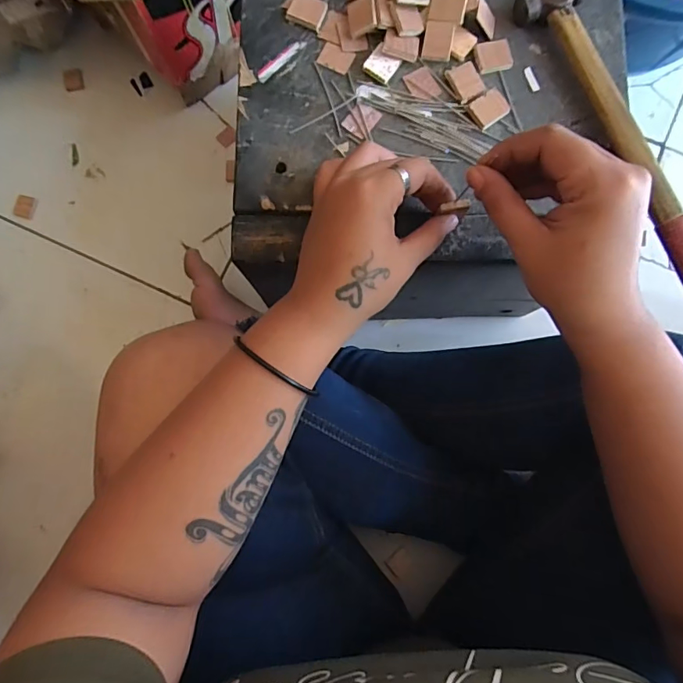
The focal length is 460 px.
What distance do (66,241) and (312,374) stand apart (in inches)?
16.51

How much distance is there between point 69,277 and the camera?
1.728 feet

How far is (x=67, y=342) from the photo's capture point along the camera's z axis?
52.2cm

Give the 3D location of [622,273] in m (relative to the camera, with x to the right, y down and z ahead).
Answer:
(0.139, -0.033, 0.227)

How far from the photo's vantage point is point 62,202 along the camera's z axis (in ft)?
1.77

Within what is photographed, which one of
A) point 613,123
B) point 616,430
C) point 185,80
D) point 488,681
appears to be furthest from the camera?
point 185,80

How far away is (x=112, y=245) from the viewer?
1.750 ft

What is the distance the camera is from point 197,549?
0.24 m

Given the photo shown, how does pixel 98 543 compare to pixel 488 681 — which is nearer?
pixel 488 681

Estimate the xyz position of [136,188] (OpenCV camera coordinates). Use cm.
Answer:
(-23.9, -17.8, 54.2)

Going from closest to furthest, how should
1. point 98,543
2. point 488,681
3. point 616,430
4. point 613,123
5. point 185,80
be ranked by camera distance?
1. point 488,681
2. point 98,543
3. point 616,430
4. point 613,123
5. point 185,80

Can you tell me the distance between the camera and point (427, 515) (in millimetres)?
390

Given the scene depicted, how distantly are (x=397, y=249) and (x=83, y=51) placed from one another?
21.37 inches

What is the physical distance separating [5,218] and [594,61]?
1.976 ft

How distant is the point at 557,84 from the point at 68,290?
517 mm

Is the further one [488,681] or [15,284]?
[15,284]

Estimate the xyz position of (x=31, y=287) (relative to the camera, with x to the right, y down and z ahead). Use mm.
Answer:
(-353, -61, 528)

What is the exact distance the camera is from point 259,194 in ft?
1.05

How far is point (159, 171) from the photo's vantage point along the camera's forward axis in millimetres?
549

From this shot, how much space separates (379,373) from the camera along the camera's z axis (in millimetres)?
431

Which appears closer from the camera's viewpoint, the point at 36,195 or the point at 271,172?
the point at 271,172

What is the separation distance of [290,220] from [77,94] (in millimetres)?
428

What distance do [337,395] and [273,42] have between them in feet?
0.86
